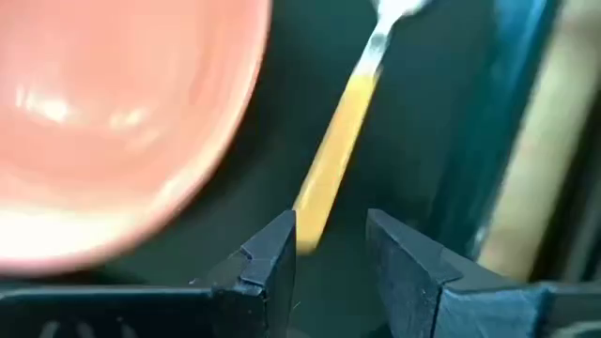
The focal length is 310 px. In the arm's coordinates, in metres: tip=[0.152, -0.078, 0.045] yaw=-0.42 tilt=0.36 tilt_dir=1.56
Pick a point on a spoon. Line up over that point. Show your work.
Spoon: at (317, 192)
Going straight down, the gripper lands at: (341, 201)
Gap right in the image: about -0.012 m
Gap up in the image: about 0.005 m
Image right, in the arm's axes = (cos(yaw), sin(yaw)) = (cos(-0.42), sin(-0.42)) = (0.913, -0.408)
Image up, in the arm's axes = (-sin(yaw), cos(yaw)) = (0.408, 0.913)
Move = gap right * image right + gap up * image up = -0.012 * (0.913, -0.408) + 0.005 * (0.408, 0.913) = (-0.009, 0.009) m
Goal = tip + move = (0.152, -0.078) + (-0.009, 0.009) = (0.143, -0.069) m
Length of the move = sqrt((-0.009)^2 + 0.009^2) = 0.013 m
Already lined up (within 0.02 m)? 0.013 < 0.02, so yes
